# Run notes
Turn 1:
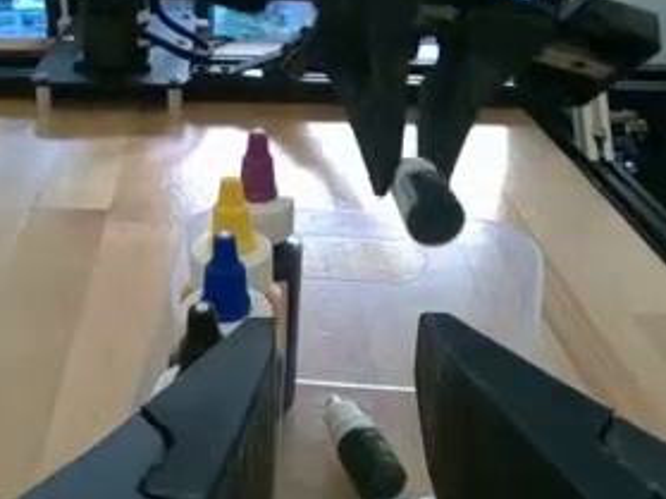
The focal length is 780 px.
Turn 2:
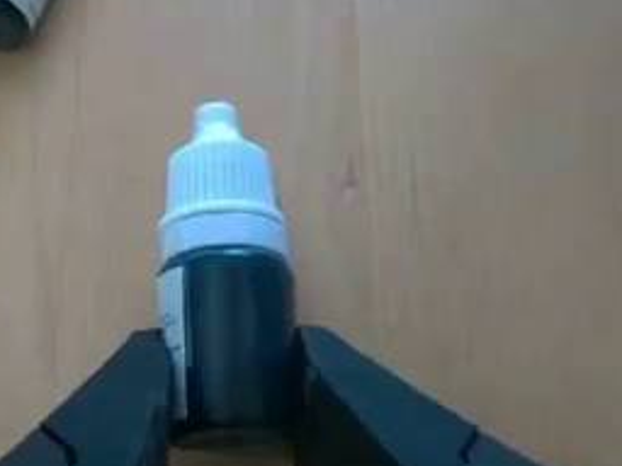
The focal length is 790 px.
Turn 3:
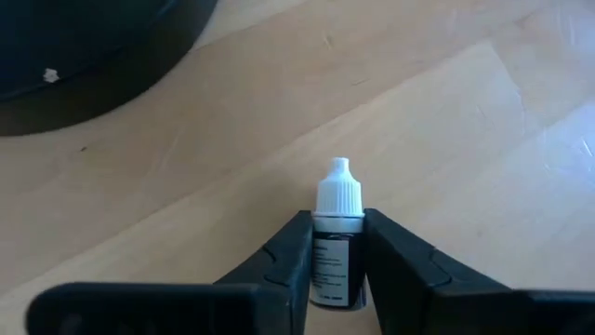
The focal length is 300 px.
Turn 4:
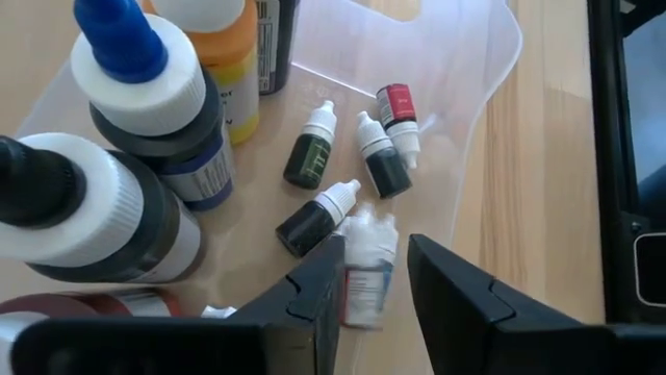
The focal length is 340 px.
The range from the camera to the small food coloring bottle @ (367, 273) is 6.4 inches.
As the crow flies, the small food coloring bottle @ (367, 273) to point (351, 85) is 4.6 inches.
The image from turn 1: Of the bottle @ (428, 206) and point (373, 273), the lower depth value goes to the bottle @ (428, 206).
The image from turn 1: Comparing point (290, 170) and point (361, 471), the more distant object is point (290, 170).
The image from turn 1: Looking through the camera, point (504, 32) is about 11.7 inches away.
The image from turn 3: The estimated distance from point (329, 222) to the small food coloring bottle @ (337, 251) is 0.3 inches.
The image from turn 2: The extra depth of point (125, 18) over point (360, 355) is 0.8 inches.
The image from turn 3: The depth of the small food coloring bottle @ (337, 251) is 3.6 inches.
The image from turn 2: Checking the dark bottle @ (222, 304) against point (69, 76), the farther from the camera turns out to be point (69, 76).
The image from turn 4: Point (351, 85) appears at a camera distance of 8.3 inches.
